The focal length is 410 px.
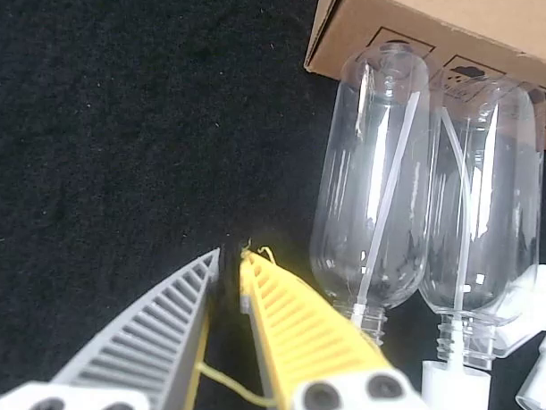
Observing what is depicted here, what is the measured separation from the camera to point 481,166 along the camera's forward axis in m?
0.159

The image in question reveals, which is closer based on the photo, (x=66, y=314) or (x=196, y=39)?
(x=66, y=314)

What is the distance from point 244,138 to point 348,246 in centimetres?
6.8

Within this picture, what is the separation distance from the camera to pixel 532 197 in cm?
15.6

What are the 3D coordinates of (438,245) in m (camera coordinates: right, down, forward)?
(0.063, 0.015, 0.156)

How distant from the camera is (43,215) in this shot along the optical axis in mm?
150

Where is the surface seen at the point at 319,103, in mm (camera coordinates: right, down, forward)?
(22, -47, 189)

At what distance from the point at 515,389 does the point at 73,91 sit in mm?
220

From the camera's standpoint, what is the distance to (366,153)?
5.88 inches

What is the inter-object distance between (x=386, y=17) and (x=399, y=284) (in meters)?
0.096

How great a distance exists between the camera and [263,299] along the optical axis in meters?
0.113

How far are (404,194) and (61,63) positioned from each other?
0.147 m

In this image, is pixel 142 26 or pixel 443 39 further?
pixel 142 26

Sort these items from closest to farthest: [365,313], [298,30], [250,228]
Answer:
[365,313] → [250,228] → [298,30]

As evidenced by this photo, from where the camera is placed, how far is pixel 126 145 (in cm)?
16.4

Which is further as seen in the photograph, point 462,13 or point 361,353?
point 462,13

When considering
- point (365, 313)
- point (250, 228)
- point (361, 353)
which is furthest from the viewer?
point (250, 228)

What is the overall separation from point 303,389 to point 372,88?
11.9cm

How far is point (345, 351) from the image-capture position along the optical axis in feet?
0.299

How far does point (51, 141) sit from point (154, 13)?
0.075m

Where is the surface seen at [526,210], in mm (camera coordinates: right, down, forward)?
(95, 2, 154)

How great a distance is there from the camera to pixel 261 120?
180mm

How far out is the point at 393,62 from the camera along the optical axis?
160 mm
